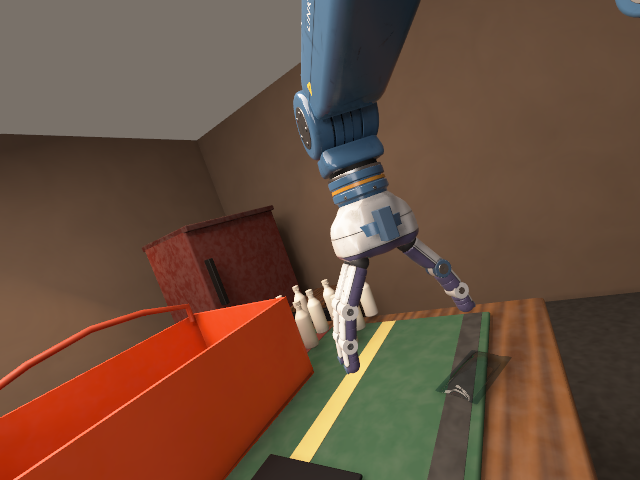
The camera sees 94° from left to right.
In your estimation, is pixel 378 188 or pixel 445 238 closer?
pixel 378 188

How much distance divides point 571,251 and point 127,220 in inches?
151.22

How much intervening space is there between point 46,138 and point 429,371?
3433mm

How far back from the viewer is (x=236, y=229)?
2630 mm

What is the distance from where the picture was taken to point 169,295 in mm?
2539

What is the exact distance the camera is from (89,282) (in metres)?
2.574

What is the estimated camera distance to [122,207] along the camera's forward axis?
293.8 centimetres

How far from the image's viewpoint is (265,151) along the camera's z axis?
3.358 metres

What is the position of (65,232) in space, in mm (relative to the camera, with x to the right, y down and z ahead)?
(-2158, -64, 2525)

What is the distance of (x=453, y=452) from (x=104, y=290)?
302.2cm

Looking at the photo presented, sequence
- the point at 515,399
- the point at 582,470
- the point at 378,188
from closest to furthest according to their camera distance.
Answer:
the point at 378,188, the point at 582,470, the point at 515,399

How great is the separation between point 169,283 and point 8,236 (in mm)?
1180

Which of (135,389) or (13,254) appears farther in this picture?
(13,254)

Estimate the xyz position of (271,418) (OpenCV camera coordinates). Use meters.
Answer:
(-0.130, 0.479, 0.799)

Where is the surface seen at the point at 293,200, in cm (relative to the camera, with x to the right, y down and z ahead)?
(-29.7, -44.2, 333.3)

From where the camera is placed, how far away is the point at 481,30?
7.006 ft

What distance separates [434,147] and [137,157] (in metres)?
2.989

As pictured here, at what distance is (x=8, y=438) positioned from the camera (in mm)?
756

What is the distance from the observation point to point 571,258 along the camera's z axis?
2203mm

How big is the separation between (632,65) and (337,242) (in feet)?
8.679

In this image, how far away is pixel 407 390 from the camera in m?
0.734

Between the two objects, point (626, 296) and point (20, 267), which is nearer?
point (626, 296)

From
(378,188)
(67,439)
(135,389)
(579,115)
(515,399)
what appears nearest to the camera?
(378,188)
